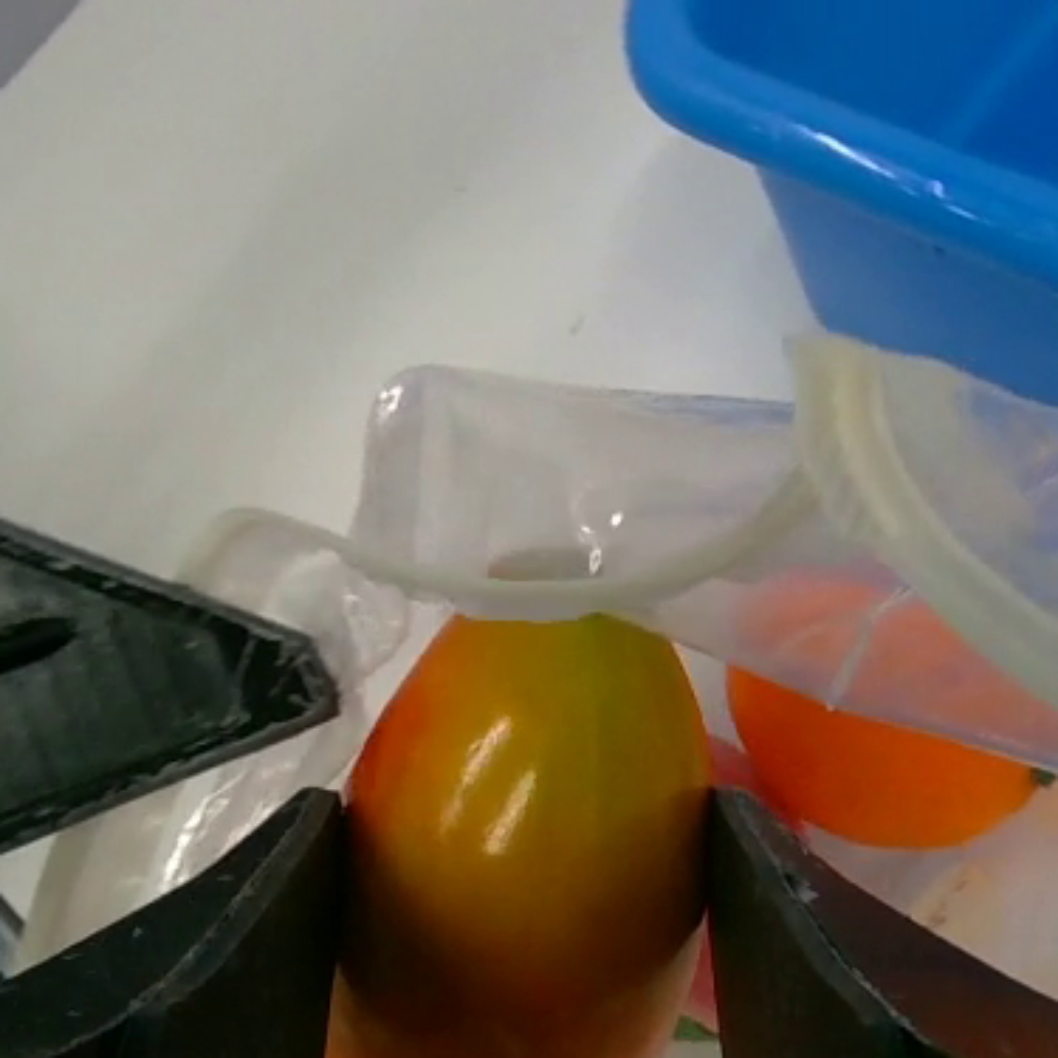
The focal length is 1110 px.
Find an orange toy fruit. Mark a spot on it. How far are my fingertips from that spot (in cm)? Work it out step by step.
Where the fingertips would meet: at (528, 814), depth ≈ 14.9 cm
Orange toy fruit: at (529, 788), depth ≈ 12.7 cm
Forward = object depth - fingertip depth = 12.7 - 14.9 = -2.2 cm
Right of the fingertips ≈ 0.1 cm
Down from the fingertips ≈ -0.6 cm
Distance = sqrt(forward^2 + right^2 + down^2) = sqrt((-2.2)^2 + 0.1^2 + (-0.6)^2) = 2.3 cm
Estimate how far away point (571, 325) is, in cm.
38.3
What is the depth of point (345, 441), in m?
0.394
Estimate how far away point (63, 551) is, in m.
0.143
